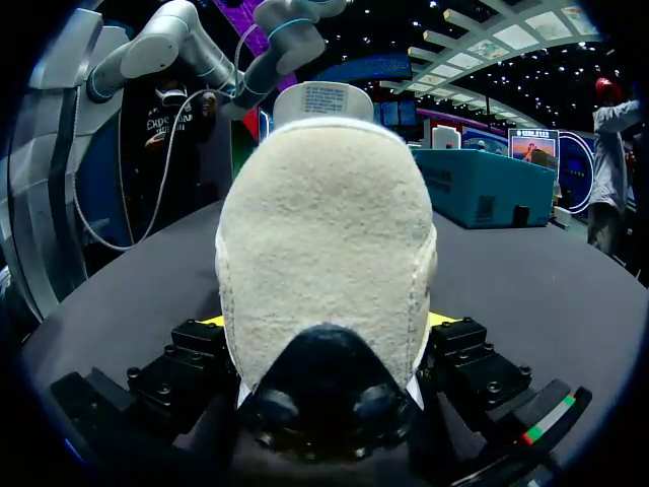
What depth would a depth sensor at the camera report for point 292,318? Answer: ~5.5 cm
What depth would a depth sensor at the camera report for point 437,167? Answer: ~43.1 cm
What depth would a depth sensor at the camera report for the teal box near 477,183? Answer: ~29.9 cm
What depth would a depth sensor at the camera report for point 483,295? Answer: ~15.7 cm
What depth would a depth sensor at the camera report for point 469,93? Answer: ~528.8 cm
What depth would a depth sensor at the camera report for point 469,92? Answer: ~526.9 cm
